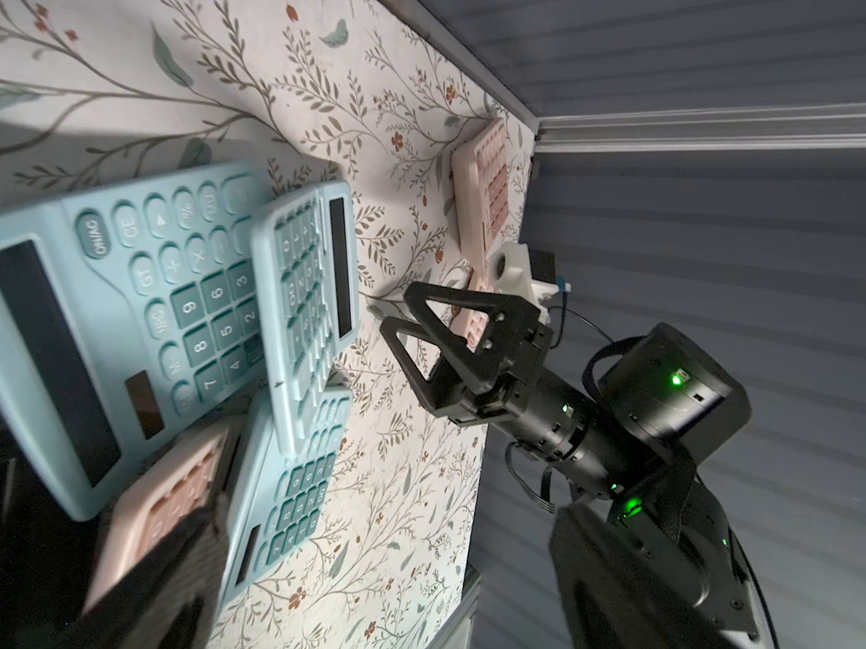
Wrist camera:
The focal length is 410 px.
Query: Suppose a coordinate system puts the light blue calculator at (103, 284) at a higher x than the teal calculator at (301, 230). Toward which image side, right or left, does x increase?
Result: left
Query: Which way would a fan aimed from the teal calculator at (301, 230) at the light blue calculator at (103, 284) push the air, right or left as seen by the camera?
Result: left
